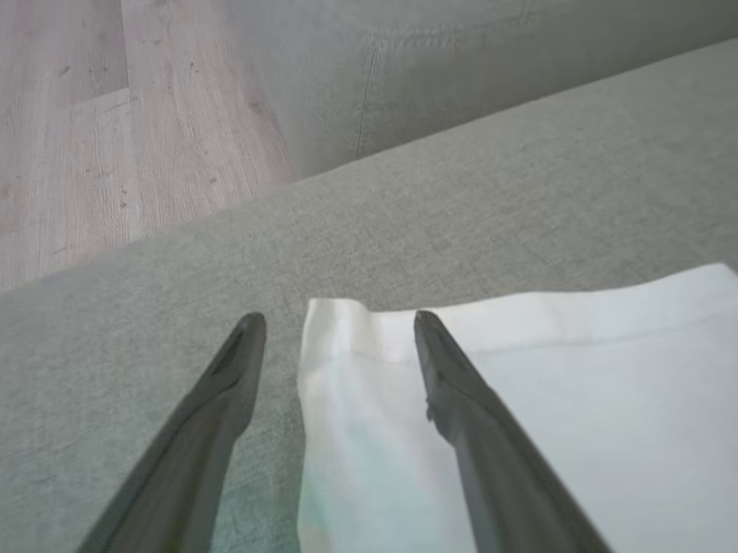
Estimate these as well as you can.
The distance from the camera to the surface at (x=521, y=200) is 14.9 cm.
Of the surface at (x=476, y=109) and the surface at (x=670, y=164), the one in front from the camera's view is the surface at (x=670, y=164).
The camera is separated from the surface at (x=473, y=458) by 6.9 cm.
